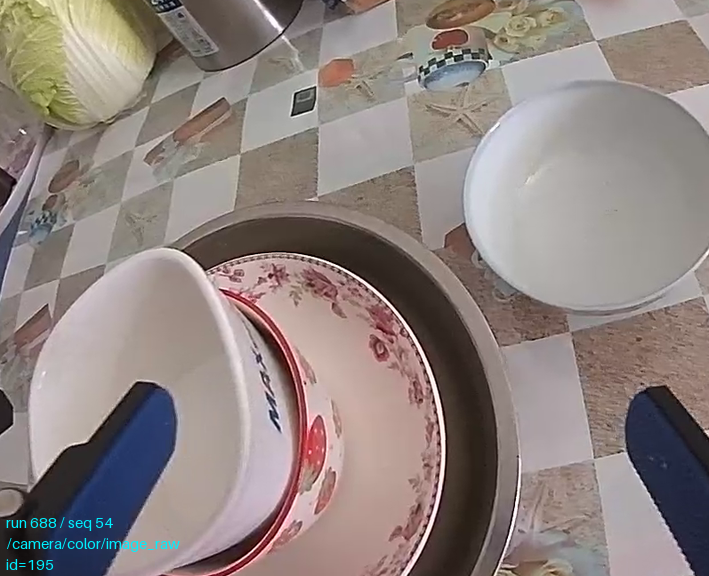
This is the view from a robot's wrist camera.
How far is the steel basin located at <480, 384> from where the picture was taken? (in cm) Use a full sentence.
The steel basin located at <480, 384> sits 19.2 cm from the camera.
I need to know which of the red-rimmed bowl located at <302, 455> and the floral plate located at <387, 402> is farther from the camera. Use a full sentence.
In this photo, of the red-rimmed bowl located at <302, 455> and the floral plate located at <387, 402>, the more distant one is the floral plate.
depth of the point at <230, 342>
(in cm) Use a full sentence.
The distance from the camera to the point at <230, 342> is 15.3 cm.
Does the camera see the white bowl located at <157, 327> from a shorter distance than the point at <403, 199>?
Yes
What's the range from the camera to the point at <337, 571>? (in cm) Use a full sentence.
The point at <337, 571> is at a depth of 20.8 cm.
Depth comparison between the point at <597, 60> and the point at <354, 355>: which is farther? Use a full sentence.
In this photo, of the point at <597, 60> and the point at <354, 355>, the more distant one is the point at <597, 60>.
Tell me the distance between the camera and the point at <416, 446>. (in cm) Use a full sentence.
Measured from the camera, the point at <416, 446> is 20.8 cm away.
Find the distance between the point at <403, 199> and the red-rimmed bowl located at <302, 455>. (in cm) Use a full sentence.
The distance from the point at <403, 199> to the red-rimmed bowl located at <302, 455> is 18.2 cm.
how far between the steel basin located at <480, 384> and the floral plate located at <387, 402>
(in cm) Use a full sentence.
The 3D distance between the steel basin located at <480, 384> and the floral plate located at <387, 402> comes to 5.1 cm.
